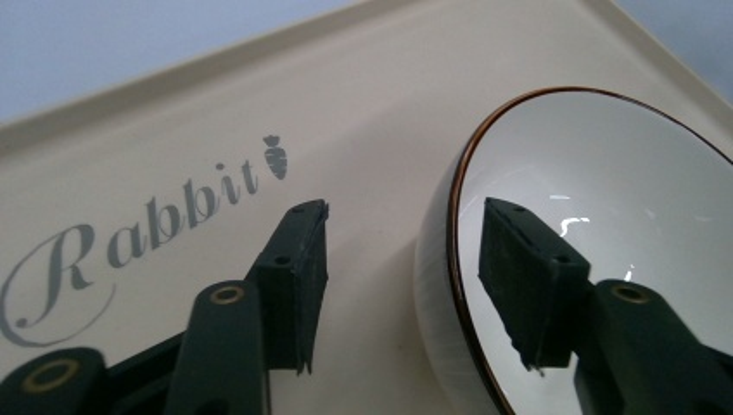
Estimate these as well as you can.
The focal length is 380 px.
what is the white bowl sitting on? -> the bowl is on a cream tray with grey lettering.
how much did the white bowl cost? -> can't tell from the photo
Which is farther away in this picture, point (605, 367) or point (666, 210)? Return JSON. -> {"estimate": "point (666, 210)"}
Which has more distance from the camera: point (560, 246) or point (592, 178)? Return JSON. -> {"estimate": "point (592, 178)"}
I want the one farther from the camera, the bowl at (605, 189) or point (312, 287). Return JSON. -> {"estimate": "bowl at (605, 189)"}
Is it more than 300 millimeters from the camera to point (23, 101)? Return JSON. -> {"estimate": false}
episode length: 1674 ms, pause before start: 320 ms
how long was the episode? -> 1674 ms
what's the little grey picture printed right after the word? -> it's a small carrot.
